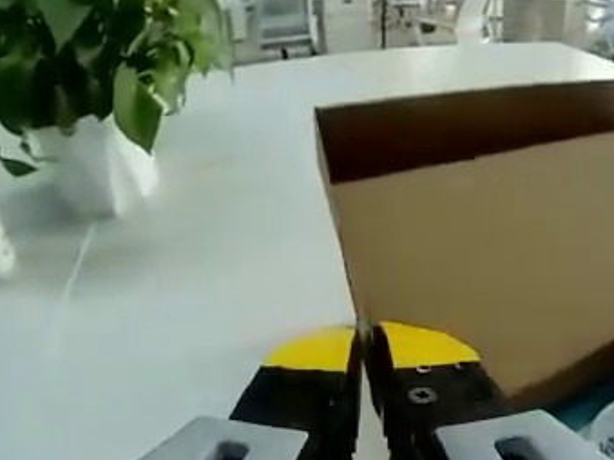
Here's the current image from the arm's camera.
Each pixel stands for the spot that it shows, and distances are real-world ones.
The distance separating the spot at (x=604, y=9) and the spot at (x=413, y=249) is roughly 421.4 cm.
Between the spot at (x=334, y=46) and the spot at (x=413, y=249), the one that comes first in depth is the spot at (x=413, y=249).
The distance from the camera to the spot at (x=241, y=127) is 57.7 cm.
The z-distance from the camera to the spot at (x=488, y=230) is 18.8 cm.
